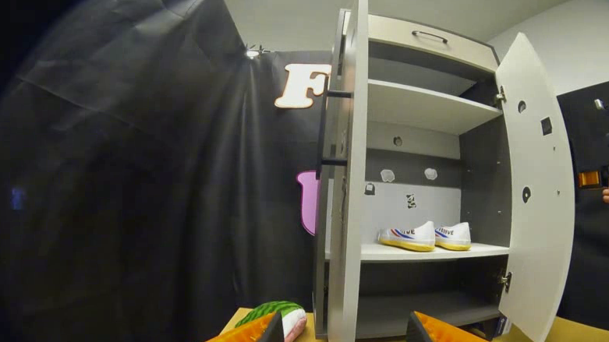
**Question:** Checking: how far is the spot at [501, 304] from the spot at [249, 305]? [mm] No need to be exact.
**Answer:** 920 millimetres

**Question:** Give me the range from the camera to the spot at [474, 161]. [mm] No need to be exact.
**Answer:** 661 millimetres

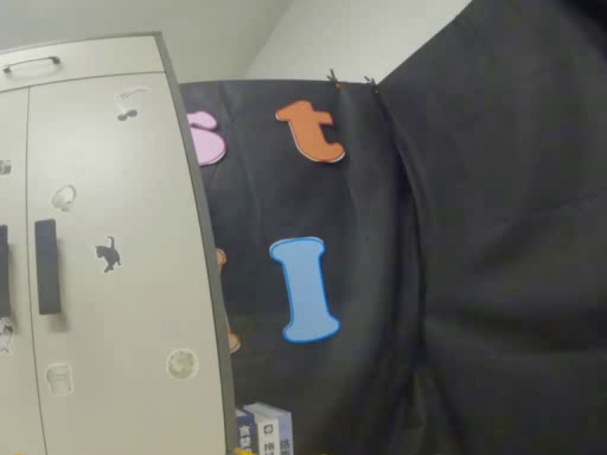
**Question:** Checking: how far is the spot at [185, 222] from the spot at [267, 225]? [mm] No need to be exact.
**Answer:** 530 millimetres

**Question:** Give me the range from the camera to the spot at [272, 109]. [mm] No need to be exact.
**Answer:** 1095 millimetres

